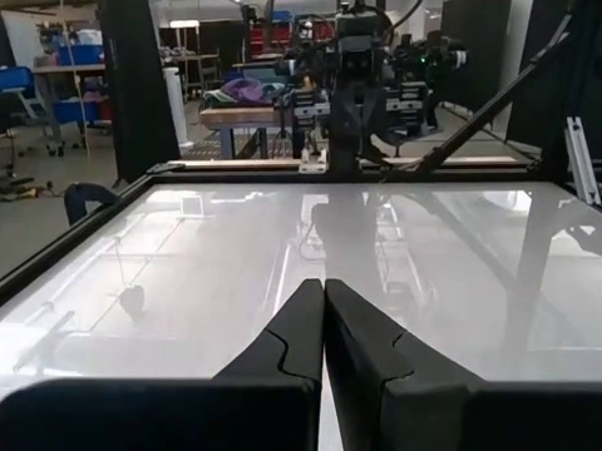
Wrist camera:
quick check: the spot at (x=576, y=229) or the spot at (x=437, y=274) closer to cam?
the spot at (x=437, y=274)
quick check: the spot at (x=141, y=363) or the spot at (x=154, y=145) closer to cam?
the spot at (x=141, y=363)
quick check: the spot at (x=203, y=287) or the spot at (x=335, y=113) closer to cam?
the spot at (x=203, y=287)
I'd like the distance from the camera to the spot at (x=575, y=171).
26 inches
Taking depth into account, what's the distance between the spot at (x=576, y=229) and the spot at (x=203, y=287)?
19 inches
